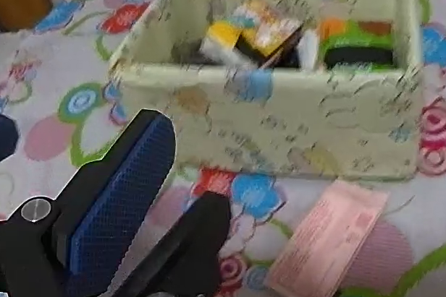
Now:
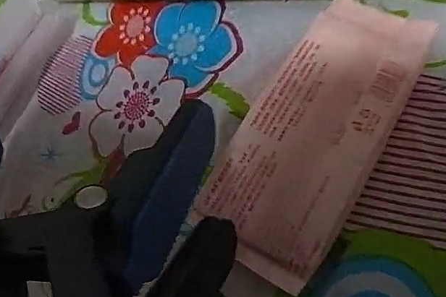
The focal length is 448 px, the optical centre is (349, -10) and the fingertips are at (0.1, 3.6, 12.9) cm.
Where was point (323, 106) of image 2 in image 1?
[331, 232]
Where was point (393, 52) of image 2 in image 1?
[366, 207]
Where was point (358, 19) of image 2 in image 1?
[348, 190]
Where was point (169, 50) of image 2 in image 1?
[242, 199]
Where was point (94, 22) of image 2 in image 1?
[188, 178]
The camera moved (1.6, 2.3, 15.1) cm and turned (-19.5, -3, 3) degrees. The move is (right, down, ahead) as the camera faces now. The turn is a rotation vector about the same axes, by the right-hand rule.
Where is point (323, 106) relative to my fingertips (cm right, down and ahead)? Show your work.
Match in image 1: (331, 232)
Lens distortion: too large to triangulate
Depth by eye ~ 12.5 cm
Right of the camera = (x - centre x) * depth / focal length = (323 - 349) * 12.5 / 448 = -0.7 cm
Down from the camera = (y - centre y) * depth / focal length = (106 - (-10)) * 12.5 / 448 = 3.2 cm
Offset = (right, down, depth) - fingertips = (-0.7, 3.2, 12.5) - (0.1, 3.6, 12.9) = (-0.8, -0.4, -0.4) cm
Between the fingers? yes
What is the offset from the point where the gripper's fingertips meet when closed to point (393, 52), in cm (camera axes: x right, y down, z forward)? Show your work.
Match in image 1: (366, 207)
Lens distortion: too large to triangulate
Depth by eye ~ 13.6 cm
Right of the camera = (x - centre x) * depth / focal length = (393 - 349) * 13.6 / 448 = 1.3 cm
Down from the camera = (y - centre y) * depth / focal length = (52 - (-10)) * 13.6 / 448 = 1.9 cm
Offset = (right, down, depth) - fingertips = (1.3, 1.9, 13.6) - (0.1, 3.6, 12.9) = (1.2, -1.7, 0.7) cm
Between the fingers? maybe
